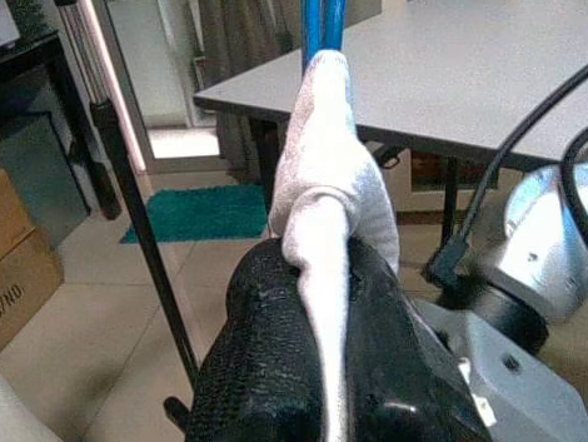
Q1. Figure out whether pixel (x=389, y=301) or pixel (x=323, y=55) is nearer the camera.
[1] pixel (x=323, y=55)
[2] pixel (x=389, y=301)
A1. 2

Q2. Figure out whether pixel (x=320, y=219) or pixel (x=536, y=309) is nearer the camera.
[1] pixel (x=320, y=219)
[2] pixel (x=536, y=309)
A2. 1

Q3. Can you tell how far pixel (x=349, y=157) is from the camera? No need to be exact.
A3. 3 inches

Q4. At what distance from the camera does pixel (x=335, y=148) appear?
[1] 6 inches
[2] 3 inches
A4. 2

